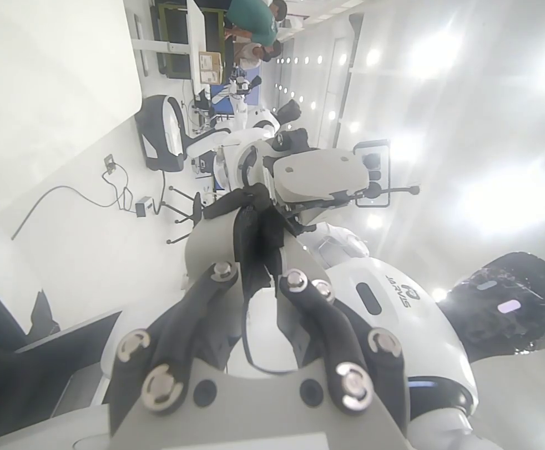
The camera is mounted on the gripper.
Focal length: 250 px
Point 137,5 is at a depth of 209cm.
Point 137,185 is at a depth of 217cm.
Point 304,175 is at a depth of 15cm.
